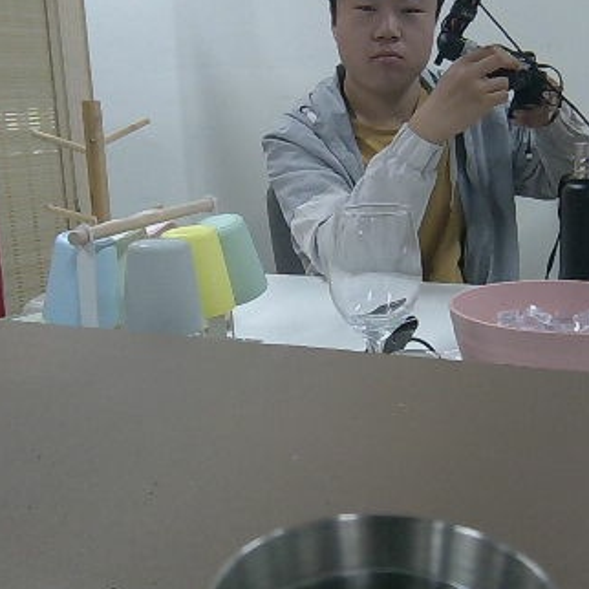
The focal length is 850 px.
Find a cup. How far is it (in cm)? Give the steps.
Position in the image: (163, 304)
Endpoints: (125, 286), (196, 286)
Size in the image = 196 − 125 = 71 px
Physical size ≈ 6.3 cm
Distance from the camera = focal length × physical size ÷ size in the image = 850 × 6.3 ÷ 71 = 75.4 cm
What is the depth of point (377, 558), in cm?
13.3
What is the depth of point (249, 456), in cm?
44.3
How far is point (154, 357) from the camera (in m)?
0.617
